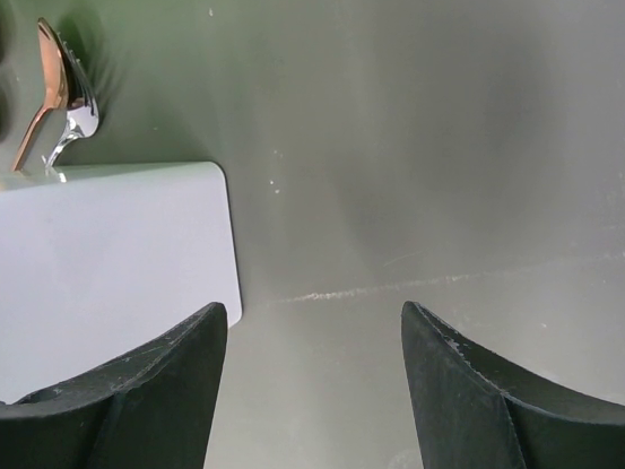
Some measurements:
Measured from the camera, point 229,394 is 28cm away.
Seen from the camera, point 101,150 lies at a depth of 27cm.
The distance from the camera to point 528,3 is 15cm.
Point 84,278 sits 16cm from the camera.
